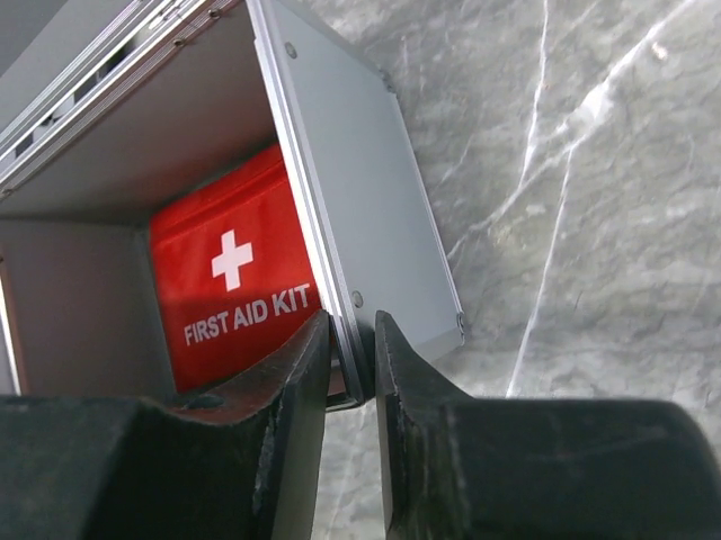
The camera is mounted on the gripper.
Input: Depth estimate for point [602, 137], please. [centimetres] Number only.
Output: 20.3
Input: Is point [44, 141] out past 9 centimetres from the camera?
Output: Yes.
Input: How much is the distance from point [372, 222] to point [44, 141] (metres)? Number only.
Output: 0.179
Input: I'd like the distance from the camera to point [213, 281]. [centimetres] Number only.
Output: 26.9
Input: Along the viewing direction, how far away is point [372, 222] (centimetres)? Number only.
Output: 17.7
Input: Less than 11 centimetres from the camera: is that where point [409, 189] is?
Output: No.
